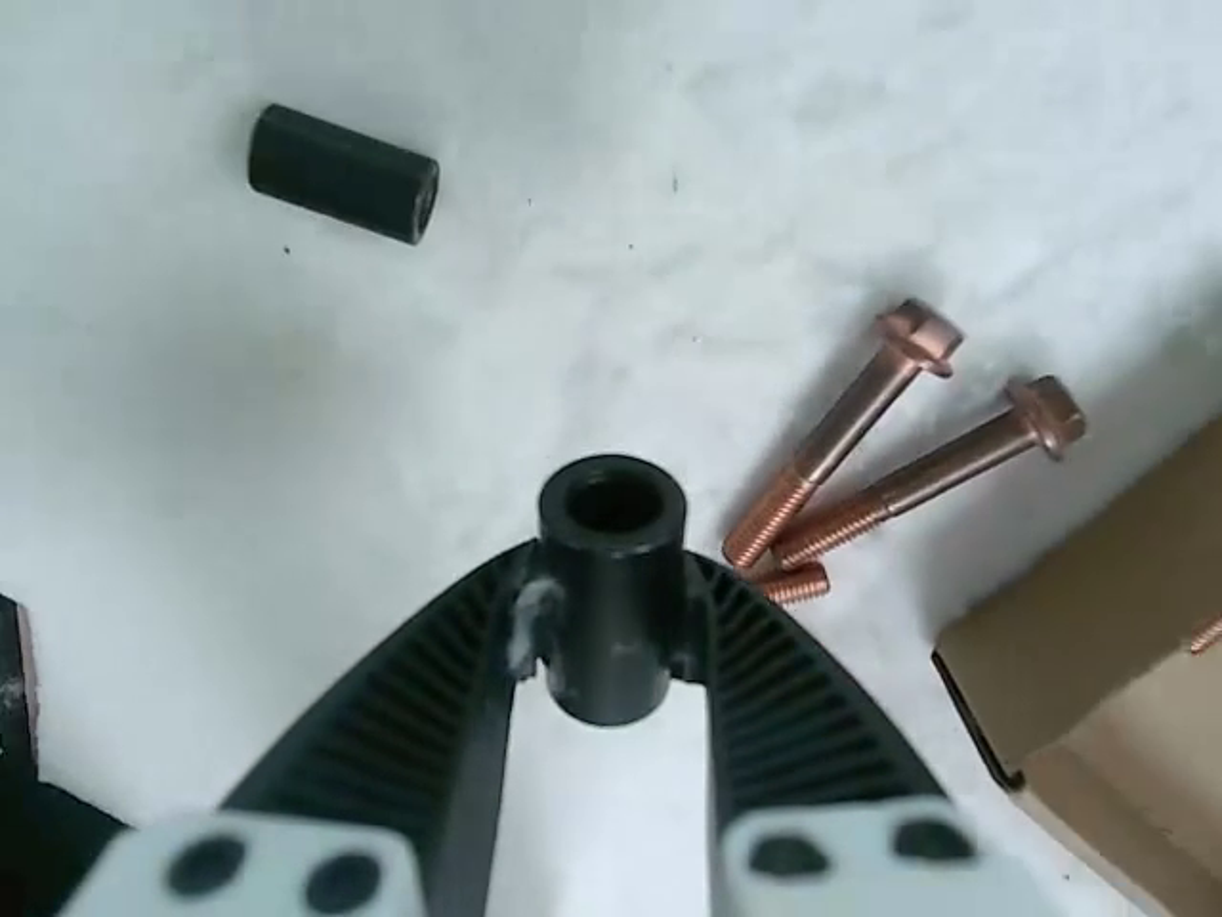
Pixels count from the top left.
**In the photo, is the black sleeve at pixel (611, 640) further right or further left than the loose sleeve at pixel (344, 172)?**
Right

**In the image, going from the black sleeve at pixel (611, 640) to the loose sleeve at pixel (344, 172), is the direction up or down?**
Up

**Is the black sleeve at pixel (611, 640) closer to the camera or farther from it than the loose sleeve at pixel (344, 172)?**
Closer

**Is the width of the black sleeve at pixel (611, 640) over 0.5 inches? (Y/N)**
Y

**Is the measured width of the loose sleeve at pixel (344, 172) above 0.3 inches? (Y/N)**
Y

